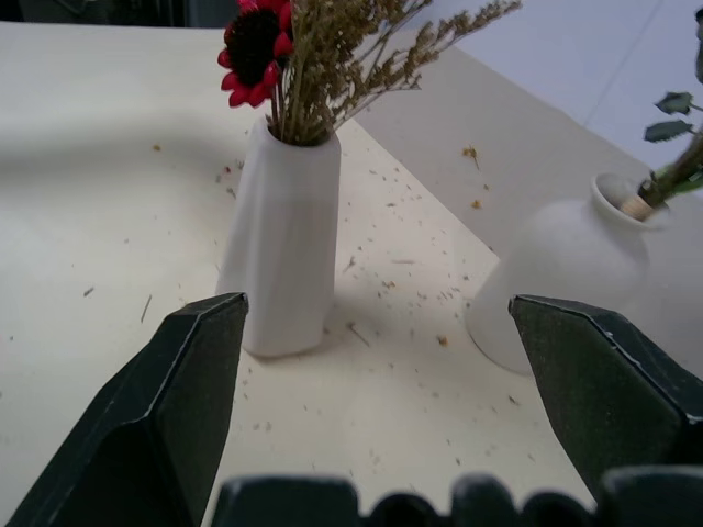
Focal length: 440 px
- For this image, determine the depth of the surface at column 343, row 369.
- About 29.0 cm.
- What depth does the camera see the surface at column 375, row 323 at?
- The depth is 32.3 cm.
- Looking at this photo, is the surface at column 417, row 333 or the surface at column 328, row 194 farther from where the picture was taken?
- The surface at column 417, row 333.
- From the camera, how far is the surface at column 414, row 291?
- 35.7 cm, roughly.
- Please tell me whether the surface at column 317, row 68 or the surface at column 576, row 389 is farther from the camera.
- The surface at column 317, row 68, I'd say.
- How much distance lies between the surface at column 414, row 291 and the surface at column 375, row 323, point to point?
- Approximately 5.3 cm.
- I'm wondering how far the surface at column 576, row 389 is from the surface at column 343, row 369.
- About 22.0 cm apart.
